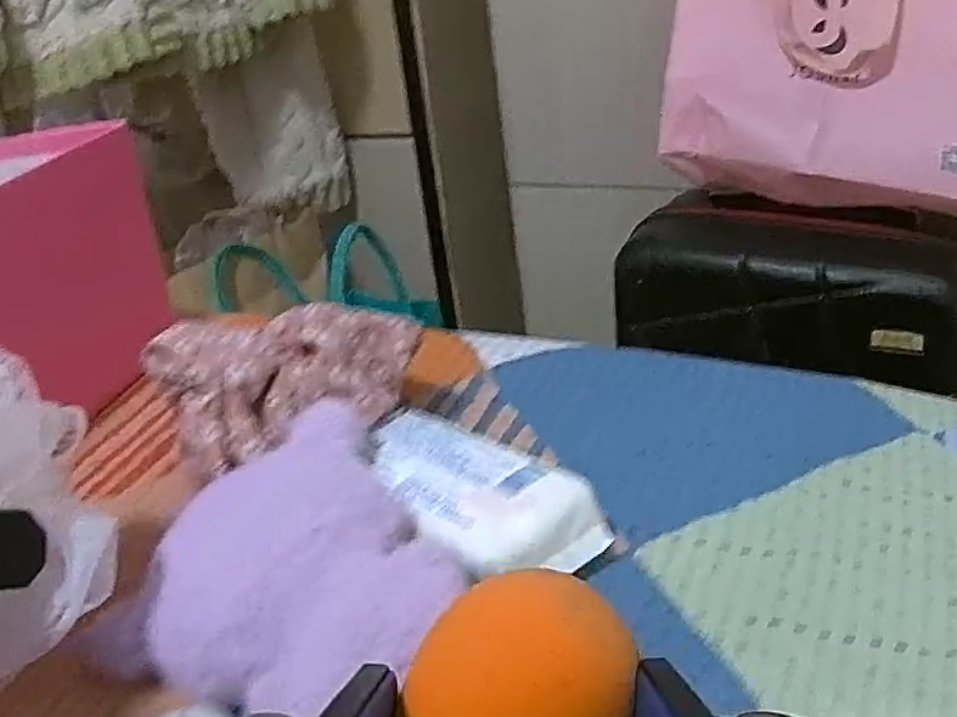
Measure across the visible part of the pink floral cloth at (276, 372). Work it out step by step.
Physical size ≈ 8.3 cm
Edges: (177, 406), (419, 325)
Size in pixels = √((419 - 177)² + (406 - 325)²) = 255 px
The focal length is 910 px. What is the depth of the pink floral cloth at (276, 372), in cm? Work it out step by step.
Depth = focal length × physical size / size in pixels = 910 × 8.3 / 255 = 29.6 cm
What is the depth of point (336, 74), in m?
1.185
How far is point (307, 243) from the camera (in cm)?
121.6
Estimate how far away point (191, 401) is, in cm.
26.9
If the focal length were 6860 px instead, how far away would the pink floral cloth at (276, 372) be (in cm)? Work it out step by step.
Depth = focal length × physical size / size in pixels = 6860 × 8.3 / 255 = 223.3 cm
